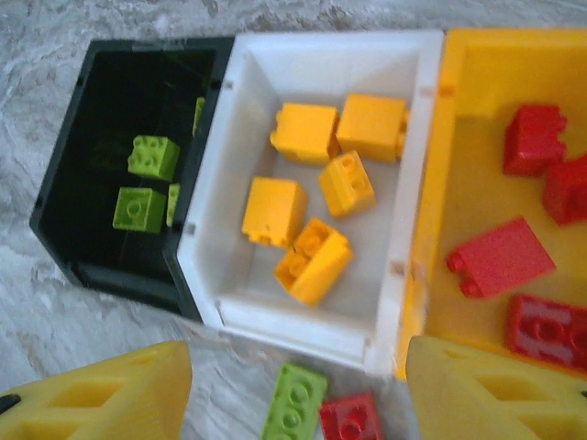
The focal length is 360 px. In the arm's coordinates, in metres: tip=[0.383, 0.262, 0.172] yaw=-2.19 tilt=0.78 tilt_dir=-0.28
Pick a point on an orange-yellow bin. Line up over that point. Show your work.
Orange-yellow bin: pixel (459, 192)
Going straight down, the gripper lands at: (360, 338)
Gap right in the picture ≈ 0.064 m
Gap up in the picture ≈ 0.087 m
Picture right, in the arm's axes = (cos(yaw), sin(yaw)) = (cos(-2.19), sin(-2.19)) = (-0.580, -0.814)
Picture up, in the arm's axes = (-sin(yaw), cos(yaw)) = (0.814, -0.580)
Move = gap right * picture right + gap up * picture up = 0.064 * (-0.580, -0.814) + 0.087 * (0.814, -0.580) = (0.034, -0.103) m
Goal = tip + move = (0.383, 0.262) + (0.034, -0.103) = (0.417, 0.159) m
Distance to move = sqrt(0.034^2 + (-0.103)^2) = 0.108 m
Lined up before moving (within 0.02 m)? 0.108 >= 0.02, so no
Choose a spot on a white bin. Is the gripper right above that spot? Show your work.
White bin: pixel (316, 321)
Going straight down, the gripper lands at: (360, 338)
Gap right in the picture ≈ -0.024 m
Gap up in the picture ≈ 0.010 m
Picture right, in the arm's axes = (cos(yaw), sin(yaw)) = (cos(-2.19), sin(-2.19)) = (-0.580, -0.814)
Picture up, in the arm's axes = (-sin(yaw), cos(yaw)) = (0.814, -0.580)
Move = gap right * picture right + gap up * picture up = -0.024 * (-0.580, -0.814) + 0.010 * (0.814, -0.580) = (0.022, 0.014) m
Goal = tip + move = (0.383, 0.262) + (0.022, 0.014) = (0.405, 0.276) m
Distance to move = sqrt(0.022^2 + 0.014^2) = 0.026 m
Lined up (within 0.02 m)? 0.026 >= 0.02, so no
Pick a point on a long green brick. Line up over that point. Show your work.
Long green brick: pixel (294, 401)
Going straight down, the gripper lands at: (360, 338)
Gap right in the picture ≈ -0.050 m
Gap up in the picture ≈ -0.040 m
Picture right, in the arm's axes = (cos(yaw), sin(yaw)) = (cos(-2.19), sin(-2.19)) = (-0.580, -0.814)
Picture up, in the arm's axes = (-sin(yaw), cos(yaw)) = (0.814, -0.580)
Move = gap right * picture right + gap up * picture up = -0.050 * (-0.580, -0.814) + (-0.040) * (0.814, -0.580) = (-0.004, 0.064) m
Goal = tip + move = (0.383, 0.262) + (-0.004, 0.064) = (0.379, 0.326) m
Distance to move = sqrt((-0.004)^2 + 0.064^2) = 0.064 m
Lined up before moving (within 0.02 m)? 0.064 >= 0.02, so no
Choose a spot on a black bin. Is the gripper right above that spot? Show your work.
Black bin: pixel (69, 183)
Going straight down, the gripper lands at: (360, 338)
Gap right in the picture ≈ -0.193 m
Gap up in the picture ≈ 0.105 m
Picture right, in the arm's axes = (cos(yaw), sin(yaw)) = (cos(-2.19), sin(-2.19)) = (-0.580, -0.814)
Picture up, in the arm's axes = (-sin(yaw), cos(yaw)) = (0.814, -0.580)
Move = gap right * picture right + gap up * picture up = -0.193 * (-0.580, -0.814) + 0.105 * (0.814, -0.580) = (0.197, 0.096) m
Goal = tip + move = (0.383, 0.262) + (0.197, 0.096) = (0.580, 0.358) m
Distance to move = sqrt(0.197^2 + 0.096^2) = 0.219 m
Lined up (within 0.02 m)? 0.219 >= 0.02, so no
